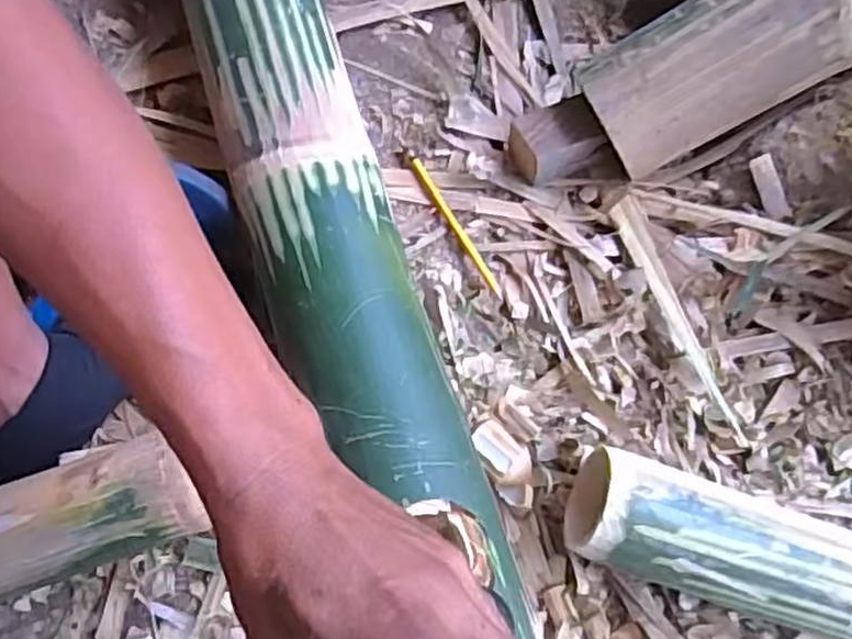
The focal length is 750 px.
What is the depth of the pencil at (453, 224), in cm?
62.7
